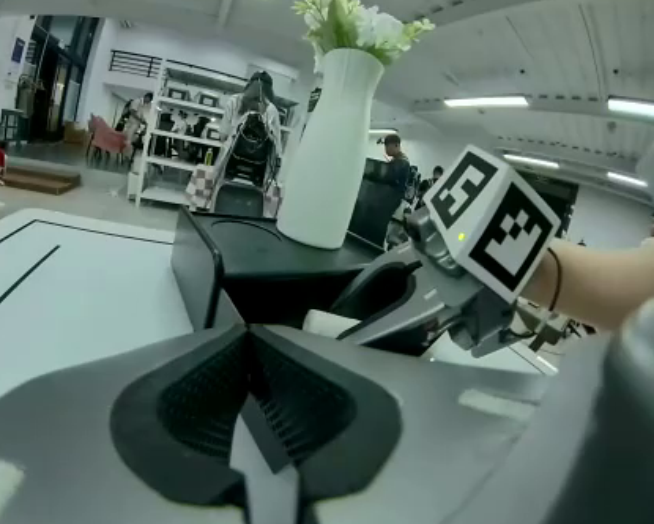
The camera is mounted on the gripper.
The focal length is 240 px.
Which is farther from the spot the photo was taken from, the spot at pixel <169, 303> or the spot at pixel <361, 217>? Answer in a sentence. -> The spot at pixel <361, 217> is farther.
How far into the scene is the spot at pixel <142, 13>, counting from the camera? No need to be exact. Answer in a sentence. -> The camera is 1.5 metres from the spot at pixel <142, 13>.
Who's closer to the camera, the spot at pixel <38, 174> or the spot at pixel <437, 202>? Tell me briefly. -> The spot at pixel <437, 202>, it seems.
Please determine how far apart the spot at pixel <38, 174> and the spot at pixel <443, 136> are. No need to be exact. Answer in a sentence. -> The distance is about 7.6 metres.
